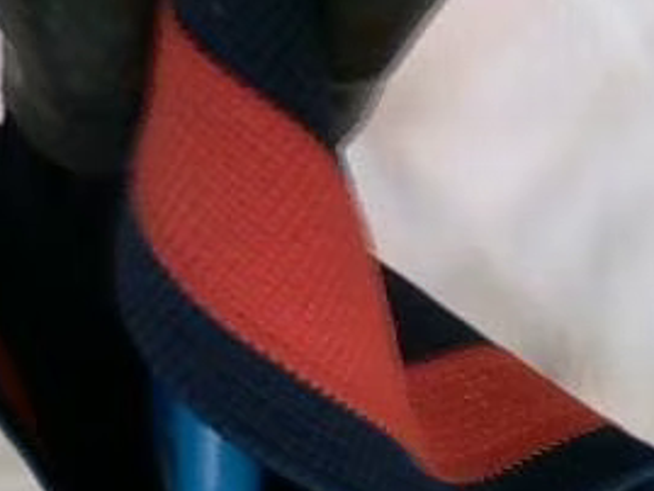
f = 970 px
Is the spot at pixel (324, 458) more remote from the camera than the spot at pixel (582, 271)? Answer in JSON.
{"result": false}
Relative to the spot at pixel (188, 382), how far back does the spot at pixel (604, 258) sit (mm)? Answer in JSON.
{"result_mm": 924}
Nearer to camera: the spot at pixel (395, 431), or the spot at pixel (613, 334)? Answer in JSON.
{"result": "spot at pixel (395, 431)"}
